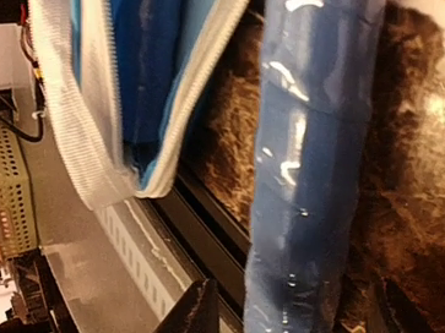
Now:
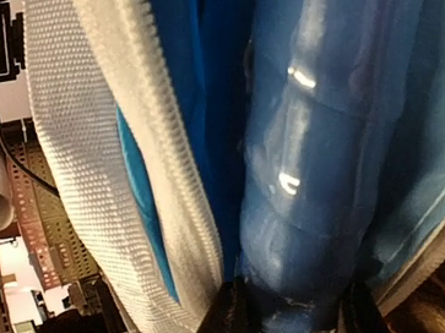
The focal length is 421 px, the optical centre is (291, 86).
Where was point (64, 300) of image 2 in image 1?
[7, 312]
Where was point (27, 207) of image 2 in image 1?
out of view
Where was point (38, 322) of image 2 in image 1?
out of view
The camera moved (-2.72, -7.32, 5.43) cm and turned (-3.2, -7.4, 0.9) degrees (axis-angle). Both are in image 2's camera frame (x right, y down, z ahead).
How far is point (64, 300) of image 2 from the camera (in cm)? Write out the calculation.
In image 1: (7, 312)
Lens distortion: too large to triangulate
Depth ≈ 272.7 cm
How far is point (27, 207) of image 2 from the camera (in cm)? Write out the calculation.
In image 1: out of view, so can't triangulate
Depth ≈ 54.5 cm
